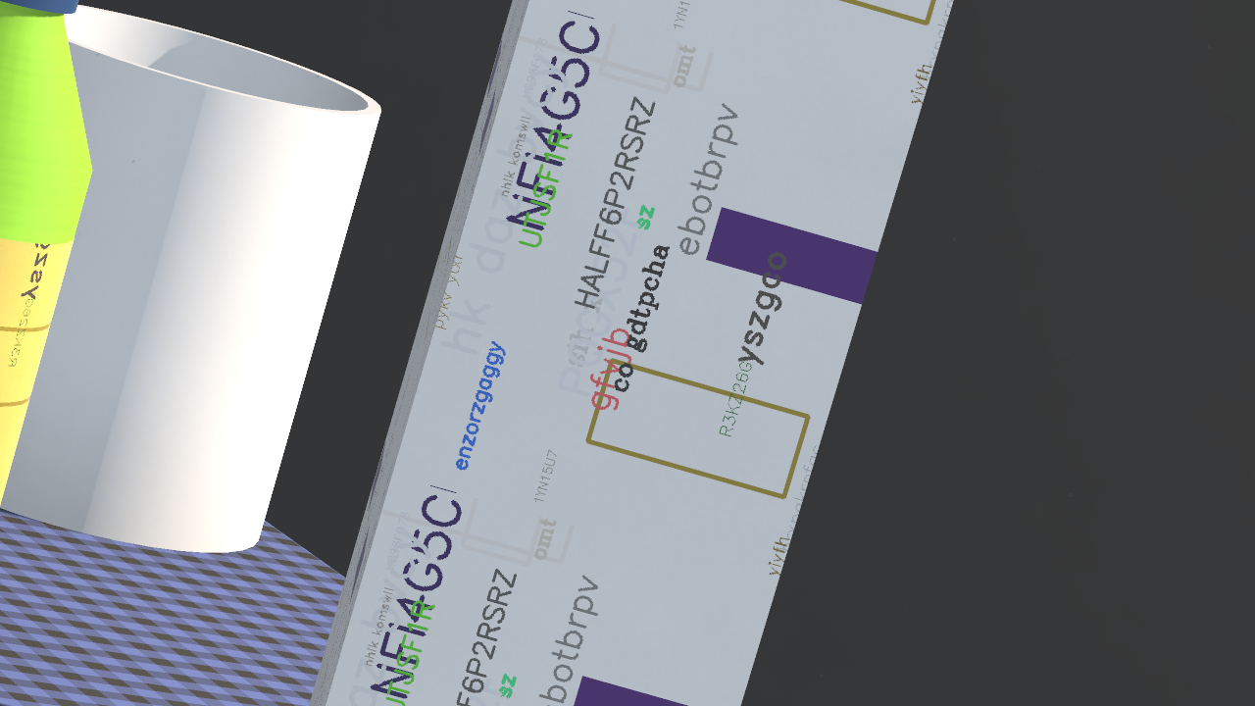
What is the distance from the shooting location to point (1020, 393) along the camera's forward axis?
3.427 metres

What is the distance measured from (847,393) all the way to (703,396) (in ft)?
8.570

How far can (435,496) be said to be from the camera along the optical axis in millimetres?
865

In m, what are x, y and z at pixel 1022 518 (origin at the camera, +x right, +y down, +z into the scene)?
(0.249, 0.104, 3.430)

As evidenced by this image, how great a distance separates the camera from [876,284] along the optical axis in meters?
3.461

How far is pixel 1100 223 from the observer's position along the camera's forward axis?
3.402m

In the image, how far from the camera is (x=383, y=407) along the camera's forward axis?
3.598m

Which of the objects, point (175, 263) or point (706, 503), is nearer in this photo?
point (706, 503)

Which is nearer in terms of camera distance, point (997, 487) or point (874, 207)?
point (874, 207)

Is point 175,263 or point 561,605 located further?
point 175,263

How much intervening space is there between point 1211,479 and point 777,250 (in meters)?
2.547

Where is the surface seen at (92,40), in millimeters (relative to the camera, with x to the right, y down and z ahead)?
(-122, -71, 1238)

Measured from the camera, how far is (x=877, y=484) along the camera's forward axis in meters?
3.466

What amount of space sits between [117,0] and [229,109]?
251.5 cm

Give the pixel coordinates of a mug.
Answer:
[187,284]

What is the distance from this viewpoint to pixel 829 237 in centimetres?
85.9

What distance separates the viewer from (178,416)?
3.874ft

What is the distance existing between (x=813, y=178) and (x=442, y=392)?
68 millimetres
